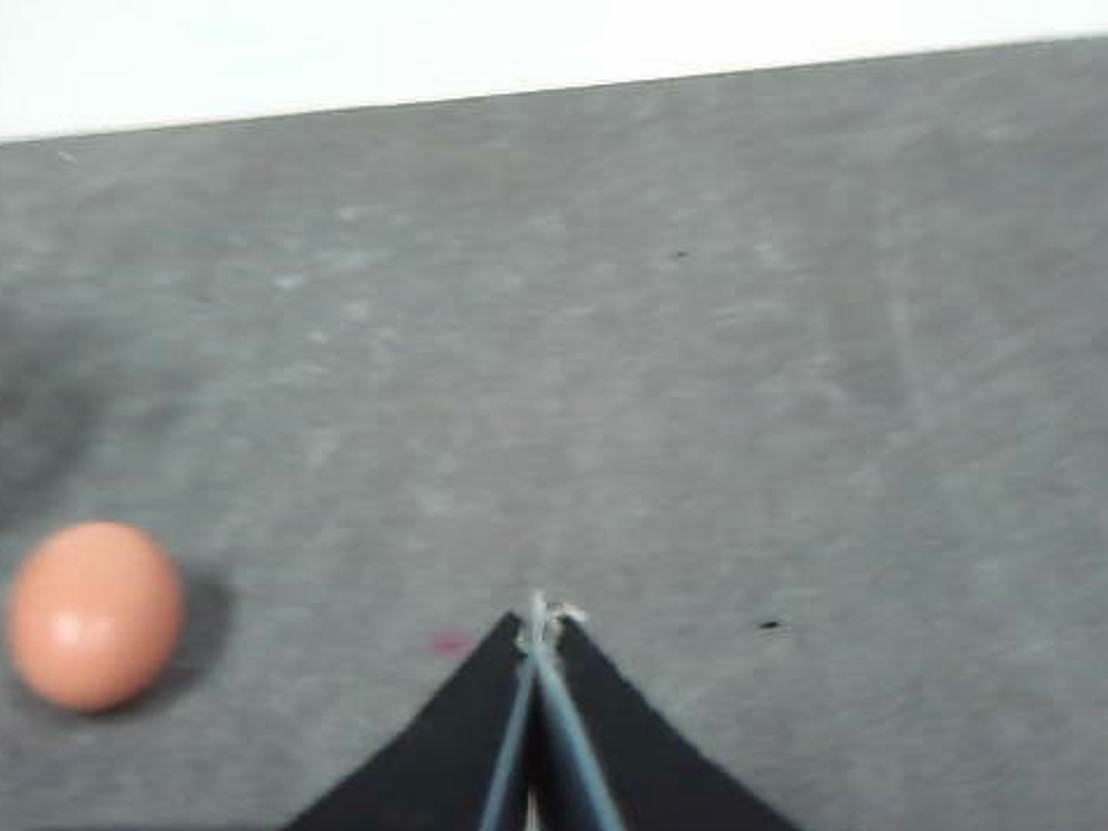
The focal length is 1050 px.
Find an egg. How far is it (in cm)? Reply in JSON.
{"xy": [92, 613], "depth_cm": 27.2}
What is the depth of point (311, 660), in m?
0.298
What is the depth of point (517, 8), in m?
0.695
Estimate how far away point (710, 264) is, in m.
0.480
